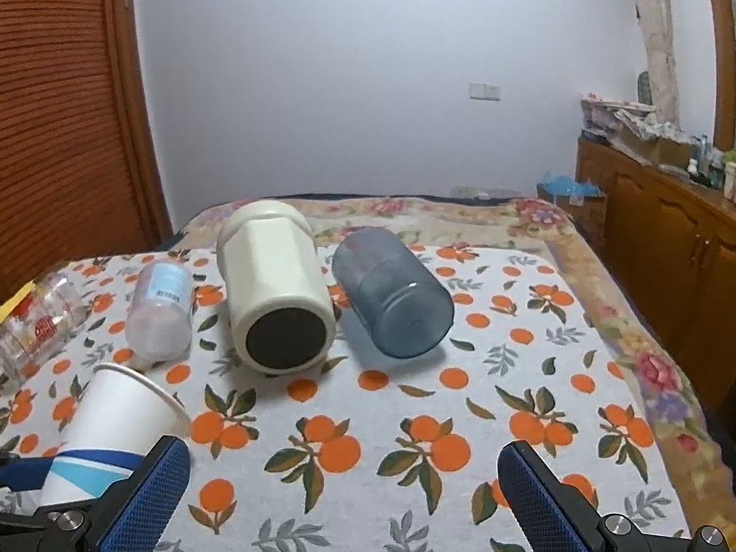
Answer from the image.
Prompt: To separate the blue tumbler from the paper cup by inserting the gripper between them, on which side of the paper cup does it enter in the image, right or left?
Options: right | left
Response: right

Prompt: Would sliding the paper cup leftward in the image start closing the horizontal gap to the blue tumbler?
Options: no | yes
Response: no

Prompt: Which of the paper cup or the blue tumbler would a ball rolled straight from the camera at constant speed take longer to hit, if aimed at each in turn?
Options: the blue tumbler | the paper cup
Response: the blue tumbler

Prompt: Suppose you skip the paper cup except when it is nearer the camera than the blue tumbler. Do you skip the paper cup?
Options: yes | no
Response: no

